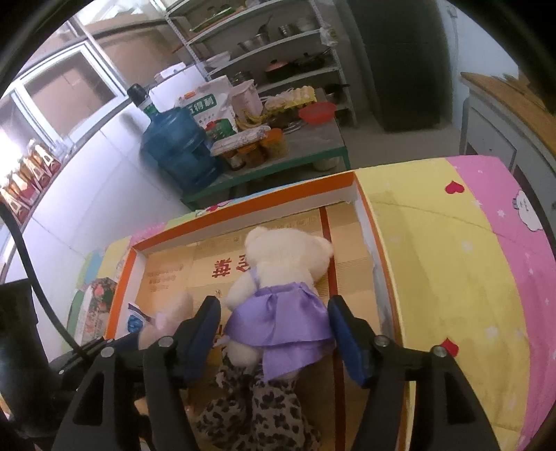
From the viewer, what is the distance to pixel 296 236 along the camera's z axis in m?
0.142

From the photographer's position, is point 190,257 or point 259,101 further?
point 259,101

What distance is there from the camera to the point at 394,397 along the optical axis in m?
0.045

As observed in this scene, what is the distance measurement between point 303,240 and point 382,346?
0.282 ft

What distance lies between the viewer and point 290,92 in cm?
105.3

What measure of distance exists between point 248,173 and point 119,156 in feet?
1.876

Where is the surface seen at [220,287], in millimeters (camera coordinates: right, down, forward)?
(-51, 41, 188)

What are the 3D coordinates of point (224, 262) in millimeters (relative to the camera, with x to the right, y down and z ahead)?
(-50, 20, 204)

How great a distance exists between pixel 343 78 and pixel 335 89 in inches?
5.29

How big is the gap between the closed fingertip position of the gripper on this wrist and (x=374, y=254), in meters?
0.073

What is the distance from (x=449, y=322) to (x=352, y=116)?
187.2 cm

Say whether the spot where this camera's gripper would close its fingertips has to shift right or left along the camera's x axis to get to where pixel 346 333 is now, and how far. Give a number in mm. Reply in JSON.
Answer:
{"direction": "right", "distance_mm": 30}

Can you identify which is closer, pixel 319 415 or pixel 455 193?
pixel 319 415

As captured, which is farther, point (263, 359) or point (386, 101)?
point (386, 101)

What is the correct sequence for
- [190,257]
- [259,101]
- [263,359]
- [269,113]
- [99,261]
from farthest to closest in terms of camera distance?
[259,101]
[269,113]
[99,261]
[190,257]
[263,359]

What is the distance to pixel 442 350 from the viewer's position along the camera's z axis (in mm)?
60

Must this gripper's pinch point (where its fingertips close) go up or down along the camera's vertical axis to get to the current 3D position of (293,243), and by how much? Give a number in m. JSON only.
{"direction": "up", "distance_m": 0.036}

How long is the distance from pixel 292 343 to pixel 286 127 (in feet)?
3.306

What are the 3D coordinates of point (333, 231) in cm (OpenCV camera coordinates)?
(4.8, -0.9, 17.2)

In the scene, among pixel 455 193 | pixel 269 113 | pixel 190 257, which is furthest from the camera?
pixel 269 113

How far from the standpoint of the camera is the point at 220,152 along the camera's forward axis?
83.0 centimetres

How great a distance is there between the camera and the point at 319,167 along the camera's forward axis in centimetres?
140.4

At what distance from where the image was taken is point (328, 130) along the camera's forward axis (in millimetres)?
777

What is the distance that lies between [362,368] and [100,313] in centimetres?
29.1

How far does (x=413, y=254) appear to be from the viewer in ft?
0.442

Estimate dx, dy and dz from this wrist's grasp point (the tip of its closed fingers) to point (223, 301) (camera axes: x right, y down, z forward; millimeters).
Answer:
(-46, 15, 47)

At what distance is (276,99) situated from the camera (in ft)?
3.431
